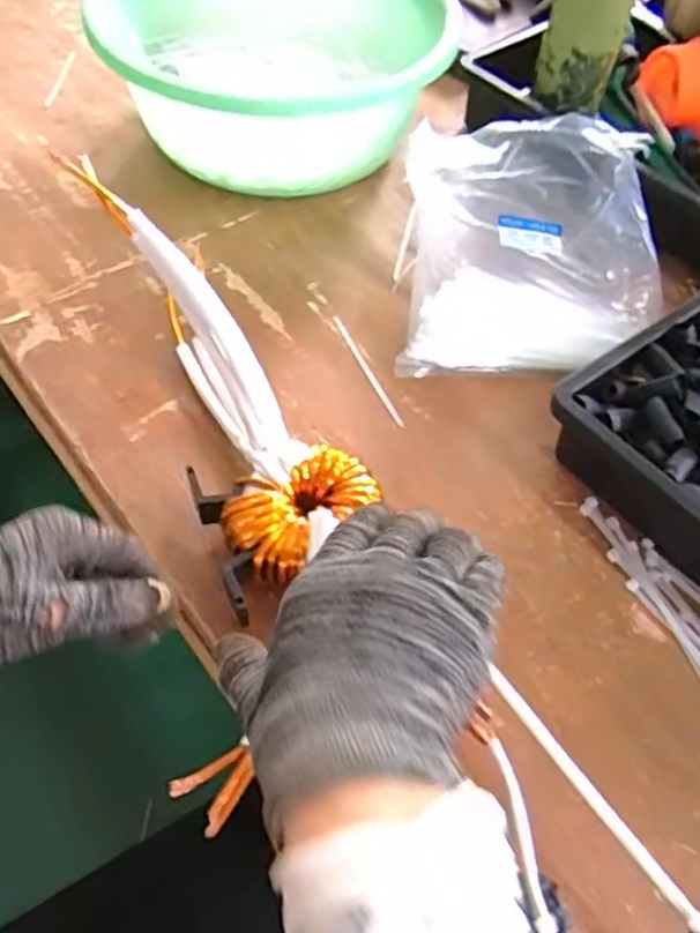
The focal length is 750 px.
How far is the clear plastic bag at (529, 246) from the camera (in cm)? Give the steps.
Opposite edges: (412, 263), (658, 261)
Physical size ≈ 19.6 cm
Size in the image = √((658 - 412)² + (263 - 261)²) = 246 px
Depth = focal length × physical size / size in the image = 750 × 19.6 / 246 = 59.8 cm
